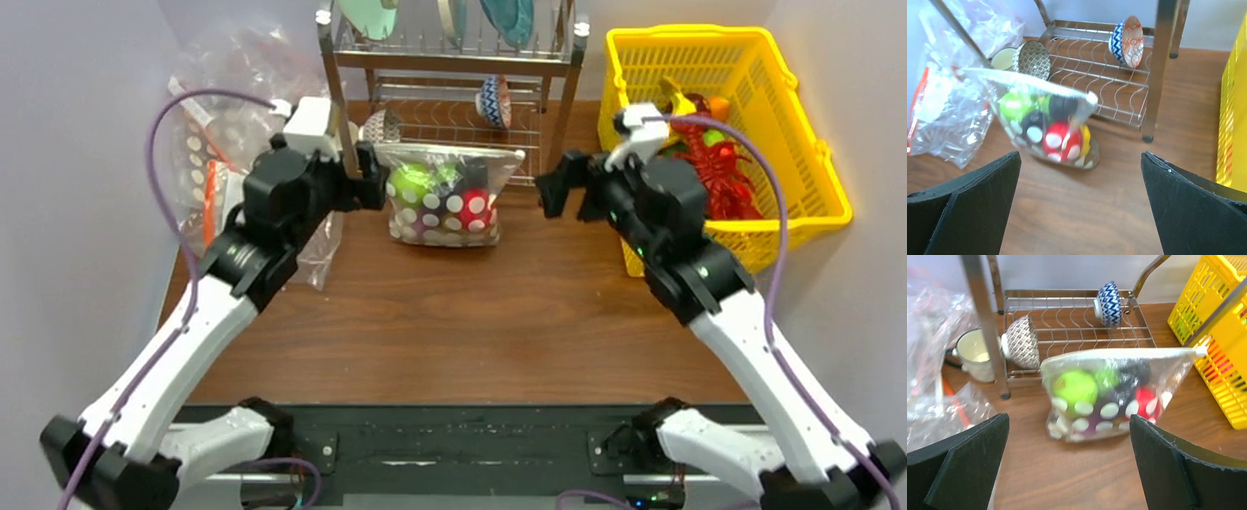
Question: What is the depth separation between the surface at x=1037, y=452 and the surface at x=1014, y=280, the farther of the two?
Answer: 10 cm

Question: How far are the zipper located at x=1120, y=352 and the green ball located at x=1077, y=387 from each other?
Answer: 8 cm

Question: Depth order question: does the surface at x=976, y=471 come after the green ball located at x=1077, y=387 going away from the camera? (Y/N)
Answer: N

Question: How far into the scene is the zipper located at x=1120, y=352, counting from the camera?
Answer: 30 cm

Question: Give the depth of the surface at x=998, y=481 relative to the camera.
Answer: 38 cm

